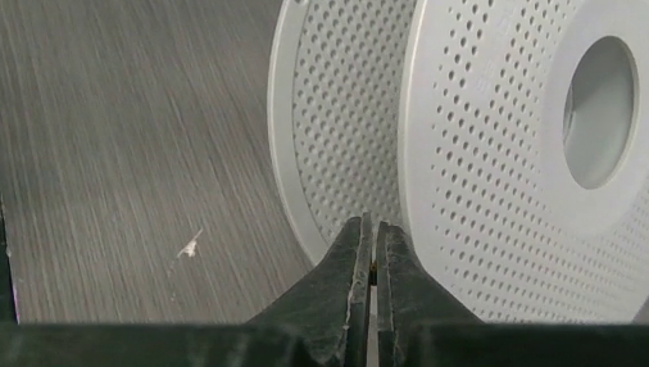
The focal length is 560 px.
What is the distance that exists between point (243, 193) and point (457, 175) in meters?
0.26

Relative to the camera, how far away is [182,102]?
1.395ft

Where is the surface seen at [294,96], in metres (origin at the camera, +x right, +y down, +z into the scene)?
(-0.009, -0.028, 0.181)

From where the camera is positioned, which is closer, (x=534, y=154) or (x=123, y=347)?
(x=123, y=347)

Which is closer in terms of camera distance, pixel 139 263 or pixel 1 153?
pixel 139 263

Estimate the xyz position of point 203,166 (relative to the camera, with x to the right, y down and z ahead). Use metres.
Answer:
(-0.083, -0.012, 0.395)

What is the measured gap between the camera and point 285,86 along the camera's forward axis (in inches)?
7.03

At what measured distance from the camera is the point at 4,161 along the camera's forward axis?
38.8 centimetres

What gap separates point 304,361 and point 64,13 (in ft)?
1.63

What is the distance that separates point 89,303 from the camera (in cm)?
33.9

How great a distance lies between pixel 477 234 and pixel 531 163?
1.17 inches

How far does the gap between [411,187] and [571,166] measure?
0.299ft

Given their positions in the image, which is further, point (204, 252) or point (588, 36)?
point (204, 252)

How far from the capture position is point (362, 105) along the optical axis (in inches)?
7.55

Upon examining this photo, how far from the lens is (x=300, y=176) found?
0.603 feet

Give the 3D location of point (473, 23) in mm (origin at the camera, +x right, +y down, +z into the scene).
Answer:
(39, -41, 138)

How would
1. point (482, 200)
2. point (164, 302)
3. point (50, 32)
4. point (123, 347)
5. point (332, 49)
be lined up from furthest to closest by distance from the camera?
point (50, 32)
point (164, 302)
point (332, 49)
point (482, 200)
point (123, 347)

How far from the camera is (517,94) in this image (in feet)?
0.51

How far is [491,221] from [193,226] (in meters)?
0.25

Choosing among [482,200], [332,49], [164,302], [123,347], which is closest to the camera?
[123,347]

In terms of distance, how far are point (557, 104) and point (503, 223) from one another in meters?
0.04

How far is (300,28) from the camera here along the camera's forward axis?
0.18m

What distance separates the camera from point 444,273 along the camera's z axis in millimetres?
152
